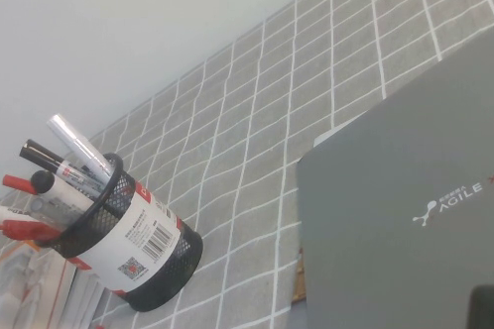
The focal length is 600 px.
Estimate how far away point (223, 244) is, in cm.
46.9
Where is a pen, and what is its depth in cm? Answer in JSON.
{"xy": [62, 129], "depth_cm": 41.6}
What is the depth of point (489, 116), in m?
0.366
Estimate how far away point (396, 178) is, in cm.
38.6
